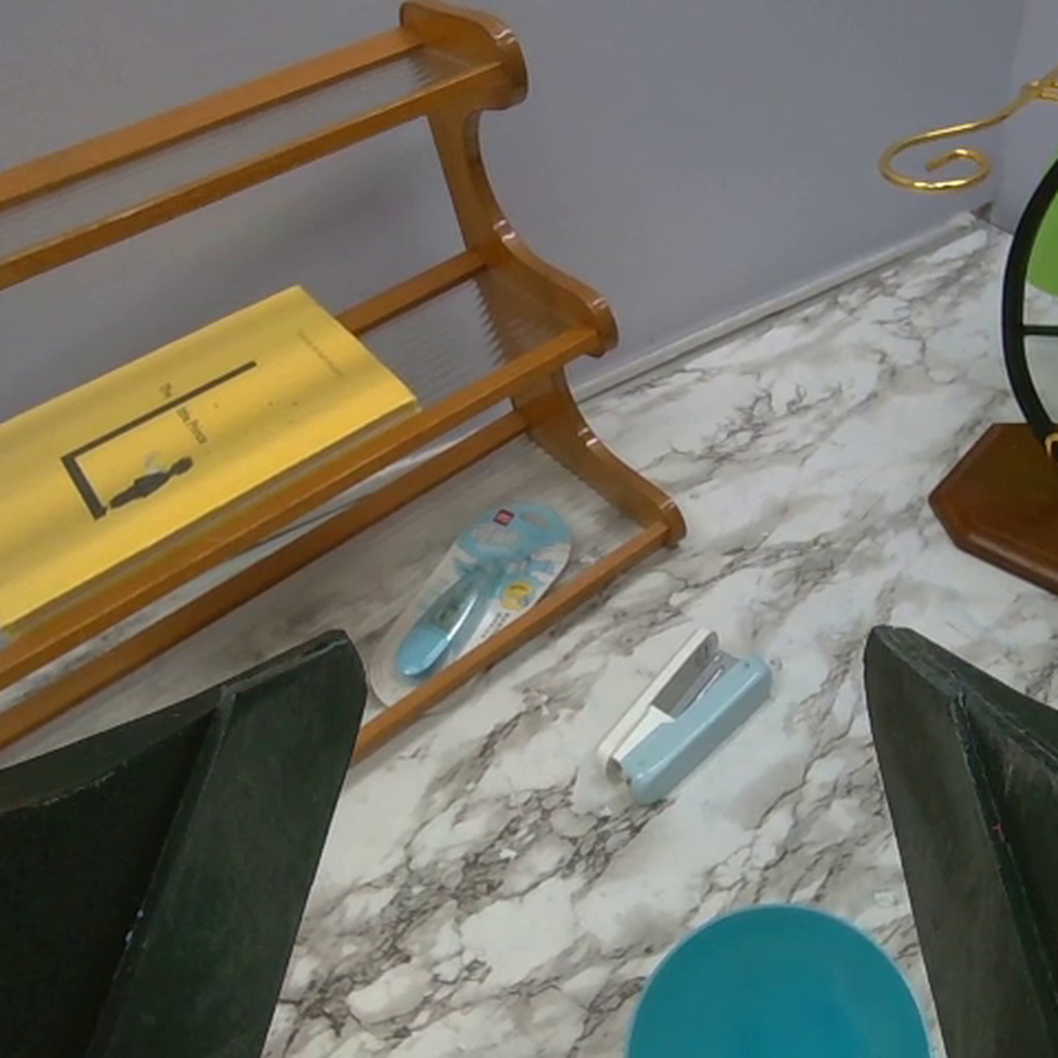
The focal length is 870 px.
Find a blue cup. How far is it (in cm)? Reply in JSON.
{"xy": [774, 979], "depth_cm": 27.0}
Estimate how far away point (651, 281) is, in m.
0.700
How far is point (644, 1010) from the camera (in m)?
0.244
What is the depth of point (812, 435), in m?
0.641
